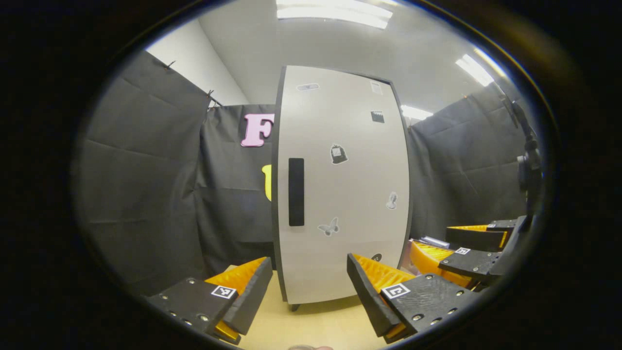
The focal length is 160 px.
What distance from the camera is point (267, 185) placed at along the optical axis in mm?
1129

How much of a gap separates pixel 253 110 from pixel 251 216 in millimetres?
1026

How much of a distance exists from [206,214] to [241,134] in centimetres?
77.8

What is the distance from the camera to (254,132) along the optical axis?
3.922ft

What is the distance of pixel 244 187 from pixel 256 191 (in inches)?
4.08

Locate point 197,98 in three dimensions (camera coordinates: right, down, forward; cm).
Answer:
(-97.6, -78.2, 91.5)

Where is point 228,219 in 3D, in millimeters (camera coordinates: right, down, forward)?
(-599, 350, 999)

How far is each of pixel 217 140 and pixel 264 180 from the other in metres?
0.561

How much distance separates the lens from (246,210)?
1.039m

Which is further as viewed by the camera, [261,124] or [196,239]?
[261,124]

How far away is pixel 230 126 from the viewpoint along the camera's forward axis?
1151 millimetres

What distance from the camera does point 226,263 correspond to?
94.4 centimetres

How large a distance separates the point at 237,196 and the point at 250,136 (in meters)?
0.566

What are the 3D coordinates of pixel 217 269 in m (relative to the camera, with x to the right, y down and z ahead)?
(-0.771, 0.866, 0.912)

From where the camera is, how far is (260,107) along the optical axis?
1.235 metres

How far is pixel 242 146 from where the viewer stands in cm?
115.3

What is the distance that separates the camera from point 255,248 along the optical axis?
1006 mm

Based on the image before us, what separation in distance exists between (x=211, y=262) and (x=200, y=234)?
294 millimetres

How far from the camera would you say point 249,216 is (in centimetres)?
103.4
